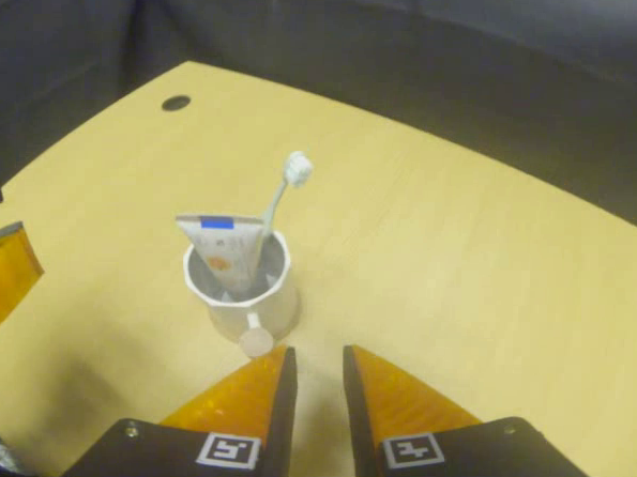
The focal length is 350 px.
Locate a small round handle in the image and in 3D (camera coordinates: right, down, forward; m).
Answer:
[257,340], at (-0.042, 0.081, 0.227)

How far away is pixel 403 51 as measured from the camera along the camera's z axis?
0.469 metres

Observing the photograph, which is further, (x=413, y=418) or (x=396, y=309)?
(x=396, y=309)

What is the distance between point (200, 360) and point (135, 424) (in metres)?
0.249

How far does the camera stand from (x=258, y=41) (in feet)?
1.994

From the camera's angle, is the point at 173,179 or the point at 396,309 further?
the point at 173,179

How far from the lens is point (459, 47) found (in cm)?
41.0

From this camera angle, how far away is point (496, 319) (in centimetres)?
32.6

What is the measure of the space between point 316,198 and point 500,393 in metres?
0.333

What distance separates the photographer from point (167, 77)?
0.626 metres

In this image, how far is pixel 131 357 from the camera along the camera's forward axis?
0.299 meters

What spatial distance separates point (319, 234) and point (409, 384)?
0.948 feet

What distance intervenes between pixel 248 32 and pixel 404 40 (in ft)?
1.159

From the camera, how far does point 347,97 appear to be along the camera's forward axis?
23.43 inches

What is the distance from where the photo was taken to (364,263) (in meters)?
0.374

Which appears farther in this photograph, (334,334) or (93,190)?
(93,190)

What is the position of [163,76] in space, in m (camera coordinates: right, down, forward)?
(-0.351, -0.398, 0.631)

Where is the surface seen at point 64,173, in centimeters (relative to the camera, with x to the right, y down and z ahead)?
(-41.9, -10.6, 44.5)
